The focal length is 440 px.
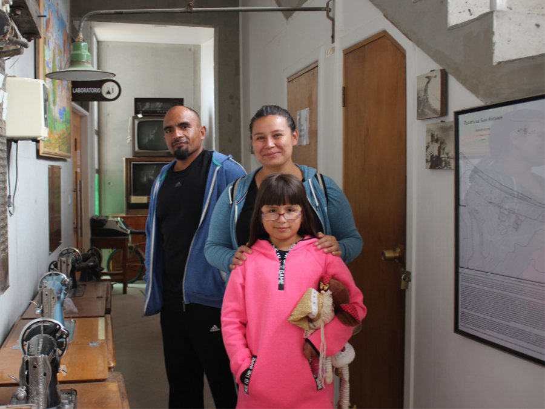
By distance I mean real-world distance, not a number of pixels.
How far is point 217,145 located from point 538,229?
4065 millimetres

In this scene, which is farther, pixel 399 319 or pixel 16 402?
pixel 399 319

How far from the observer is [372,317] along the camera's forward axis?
2309 mm

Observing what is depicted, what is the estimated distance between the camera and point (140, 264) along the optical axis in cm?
602

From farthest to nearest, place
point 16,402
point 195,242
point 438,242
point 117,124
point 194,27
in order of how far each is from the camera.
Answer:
point 117,124, point 194,27, point 195,242, point 438,242, point 16,402

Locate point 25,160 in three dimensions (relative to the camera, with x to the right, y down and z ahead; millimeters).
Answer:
(-1377, -246, 2477)

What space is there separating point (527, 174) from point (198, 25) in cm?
430

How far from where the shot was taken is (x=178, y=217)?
2.13 metres

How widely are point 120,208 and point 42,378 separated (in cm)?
585

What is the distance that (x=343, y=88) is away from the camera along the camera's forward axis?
254 cm

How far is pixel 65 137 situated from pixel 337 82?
7.92 ft

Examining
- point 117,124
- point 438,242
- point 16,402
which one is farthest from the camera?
point 117,124

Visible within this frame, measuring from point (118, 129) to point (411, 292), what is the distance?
592 centimetres

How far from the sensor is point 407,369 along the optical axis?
1966mm

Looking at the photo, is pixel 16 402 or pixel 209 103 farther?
pixel 209 103

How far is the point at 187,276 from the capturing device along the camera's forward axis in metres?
2.06

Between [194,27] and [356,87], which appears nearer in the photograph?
[356,87]

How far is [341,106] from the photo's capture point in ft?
8.39

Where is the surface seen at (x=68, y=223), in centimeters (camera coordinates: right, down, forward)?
(-194, 18, 423)

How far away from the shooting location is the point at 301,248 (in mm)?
1486

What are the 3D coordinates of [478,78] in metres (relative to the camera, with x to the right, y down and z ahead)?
(0.69, -0.42, 1.49)

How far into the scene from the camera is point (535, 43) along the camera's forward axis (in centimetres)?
142

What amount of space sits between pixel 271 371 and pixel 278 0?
308cm
